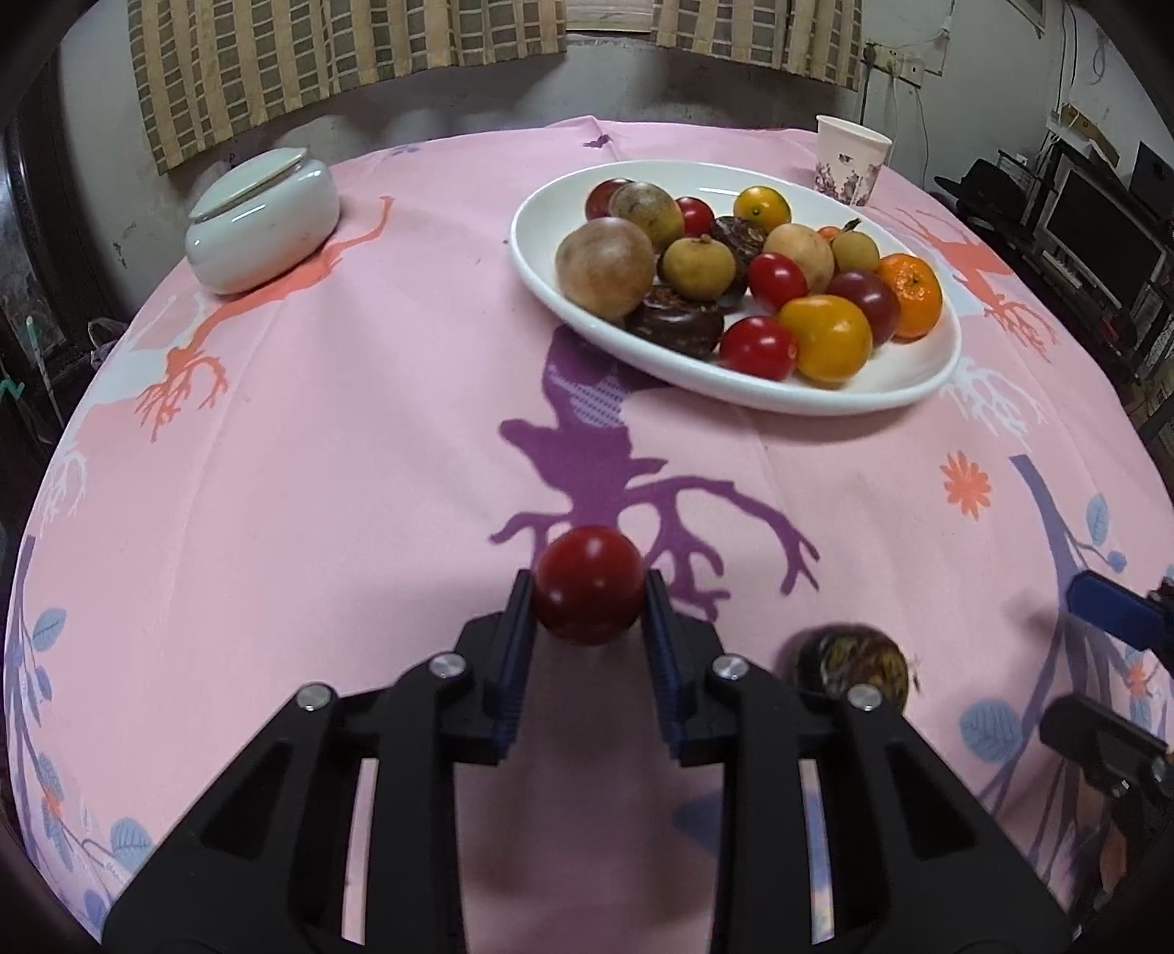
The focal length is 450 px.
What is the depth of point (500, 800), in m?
0.100
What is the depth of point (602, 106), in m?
0.726
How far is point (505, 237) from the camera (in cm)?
25.4
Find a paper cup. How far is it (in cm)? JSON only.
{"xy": [849, 158], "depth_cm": 26.8}
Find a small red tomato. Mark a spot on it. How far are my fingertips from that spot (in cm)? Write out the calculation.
Where the fingertips would meet: pixel (585, 584), depth ≈ 13.1 cm
Small red tomato: pixel (588, 583), depth ≈ 10.4 cm
Forward = object depth - fingertip depth = 10.4 - 13.1 = -2.7 cm
Right of the fingertips ≈ 0.1 cm
Down from the fingertips ≈ -0.7 cm
Total distance = sqrt(forward^2 + right^2 + down^2) = sqrt((-2.7)^2 + 0.1^2 + (-0.7)^2) = 2.8 cm
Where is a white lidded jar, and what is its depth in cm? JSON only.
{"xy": [260, 220], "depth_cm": 21.8}
